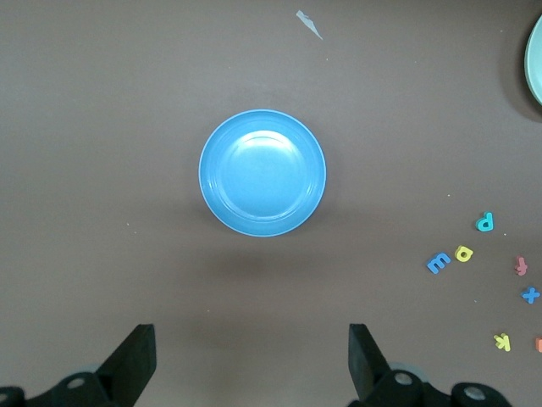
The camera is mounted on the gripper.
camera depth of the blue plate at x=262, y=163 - 52 cm
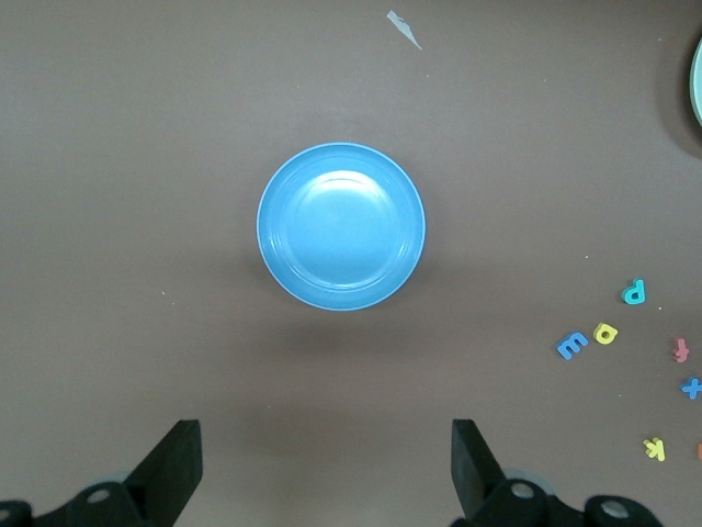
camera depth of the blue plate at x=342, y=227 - 52 cm
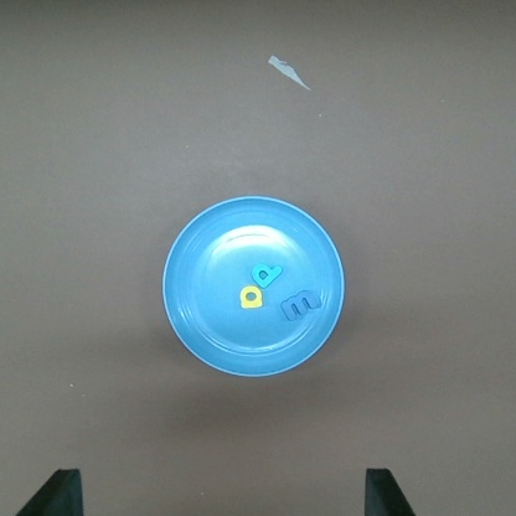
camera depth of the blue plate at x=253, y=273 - 54 cm
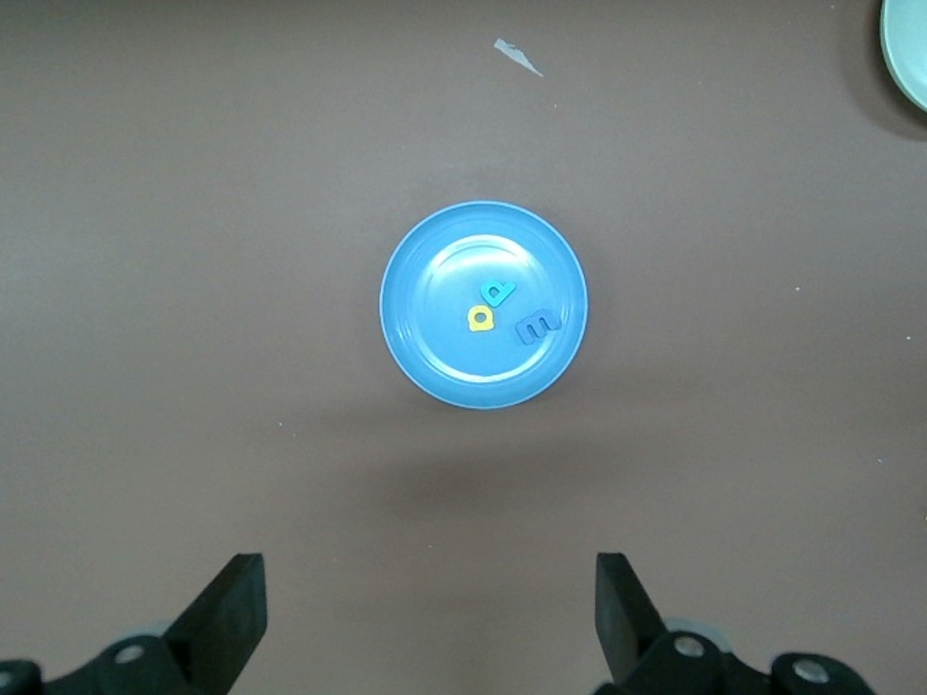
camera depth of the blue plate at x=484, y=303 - 55 cm
